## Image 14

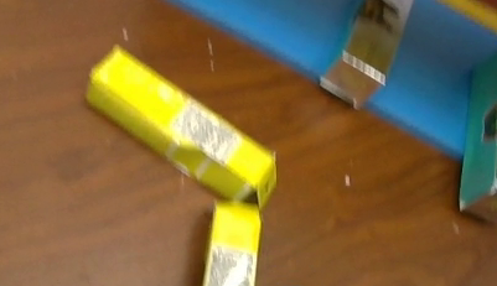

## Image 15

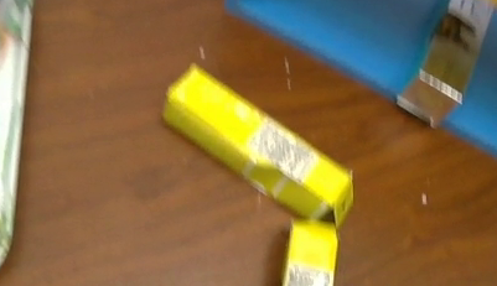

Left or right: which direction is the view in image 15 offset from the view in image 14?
left
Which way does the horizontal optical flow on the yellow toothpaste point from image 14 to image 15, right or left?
right
